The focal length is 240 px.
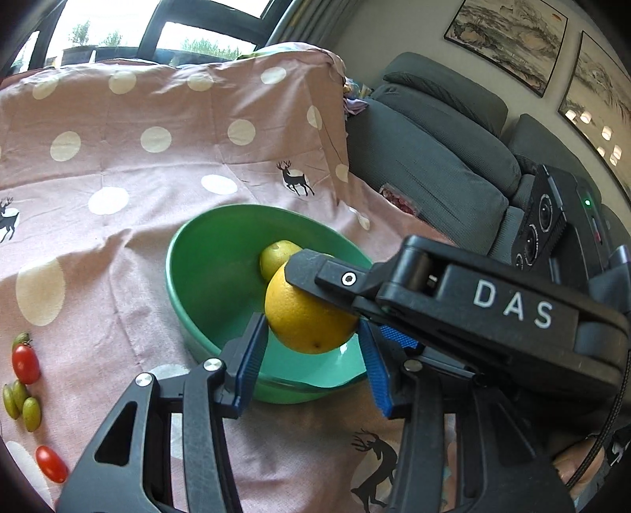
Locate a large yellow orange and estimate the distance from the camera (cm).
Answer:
(307,316), 10.4 cm

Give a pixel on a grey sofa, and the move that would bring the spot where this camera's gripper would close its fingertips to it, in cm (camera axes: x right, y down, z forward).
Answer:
(433,158), offset (37.0, -35.0, 52.3)

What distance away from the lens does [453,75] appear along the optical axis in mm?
676

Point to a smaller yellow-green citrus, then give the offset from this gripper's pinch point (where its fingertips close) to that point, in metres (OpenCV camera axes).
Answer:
(276, 253), offset (-0.041, -0.040, 0.119)

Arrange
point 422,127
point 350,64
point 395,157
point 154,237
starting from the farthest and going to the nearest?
point 350,64
point 422,127
point 395,157
point 154,237

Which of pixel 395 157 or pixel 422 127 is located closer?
pixel 395 157

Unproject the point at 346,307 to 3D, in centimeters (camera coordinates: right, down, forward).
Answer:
(1.1, 1.8, 8.6)

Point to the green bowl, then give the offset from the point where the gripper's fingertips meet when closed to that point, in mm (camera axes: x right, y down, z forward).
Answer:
[213,276], offset (-101, -17, 90)

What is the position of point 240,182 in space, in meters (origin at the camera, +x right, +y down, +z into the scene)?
(-0.142, -0.141, 0.424)

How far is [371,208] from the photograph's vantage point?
2.050ft

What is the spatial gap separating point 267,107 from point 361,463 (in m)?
0.654

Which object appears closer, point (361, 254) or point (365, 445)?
point (365, 445)

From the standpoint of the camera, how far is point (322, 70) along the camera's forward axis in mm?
515

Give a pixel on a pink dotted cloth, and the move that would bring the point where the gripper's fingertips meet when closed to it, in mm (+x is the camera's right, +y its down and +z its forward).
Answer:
(118, 178), offset (-319, -164, 146)

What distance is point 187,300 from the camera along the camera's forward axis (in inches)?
7.14

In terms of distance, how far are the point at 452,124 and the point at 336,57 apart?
489mm

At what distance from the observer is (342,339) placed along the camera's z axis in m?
0.110

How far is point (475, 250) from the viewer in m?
0.578

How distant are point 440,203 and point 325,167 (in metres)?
0.340

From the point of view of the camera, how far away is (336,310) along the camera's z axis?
0.106 metres

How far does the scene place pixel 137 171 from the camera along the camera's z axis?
30.7 centimetres

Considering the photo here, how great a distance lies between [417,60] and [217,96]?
2.885 ft
